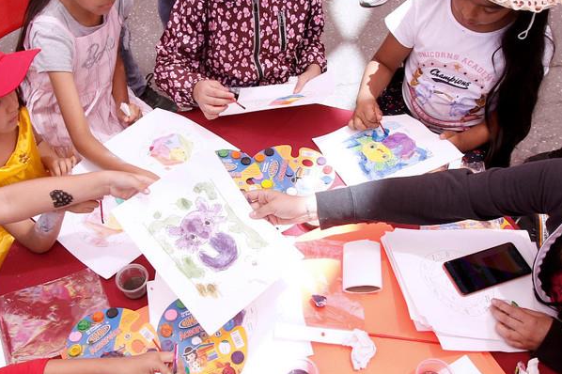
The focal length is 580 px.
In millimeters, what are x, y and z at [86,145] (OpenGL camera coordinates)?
(-617, 128, -1837)

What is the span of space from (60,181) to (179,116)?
459 millimetres

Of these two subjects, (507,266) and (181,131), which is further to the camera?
(181,131)

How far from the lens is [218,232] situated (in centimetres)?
148

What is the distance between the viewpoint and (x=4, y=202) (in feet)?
5.08

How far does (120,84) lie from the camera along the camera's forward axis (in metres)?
2.34

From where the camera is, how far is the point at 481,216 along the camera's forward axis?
5.10 ft

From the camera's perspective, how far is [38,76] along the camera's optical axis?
1.99 meters

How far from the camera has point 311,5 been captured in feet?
7.20

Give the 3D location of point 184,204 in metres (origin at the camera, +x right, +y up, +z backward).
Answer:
(-0.26, -0.05, -1.52)

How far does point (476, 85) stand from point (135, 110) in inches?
50.1

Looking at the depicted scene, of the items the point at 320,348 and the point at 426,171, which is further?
the point at 426,171

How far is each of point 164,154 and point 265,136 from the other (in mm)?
315

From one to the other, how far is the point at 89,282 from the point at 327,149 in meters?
0.80

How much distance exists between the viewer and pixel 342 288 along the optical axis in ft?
4.71

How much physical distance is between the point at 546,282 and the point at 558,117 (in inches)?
79.7

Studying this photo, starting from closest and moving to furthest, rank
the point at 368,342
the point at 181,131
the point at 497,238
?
the point at 368,342, the point at 497,238, the point at 181,131

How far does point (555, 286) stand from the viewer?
1.44 m

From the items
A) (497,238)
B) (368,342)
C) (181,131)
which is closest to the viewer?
(368,342)

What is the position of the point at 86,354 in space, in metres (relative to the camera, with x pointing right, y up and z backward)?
(-0.46, -0.40, -1.32)

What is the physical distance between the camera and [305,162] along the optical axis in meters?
1.75

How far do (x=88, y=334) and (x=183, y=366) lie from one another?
0.27 meters

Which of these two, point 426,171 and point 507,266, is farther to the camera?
point 426,171
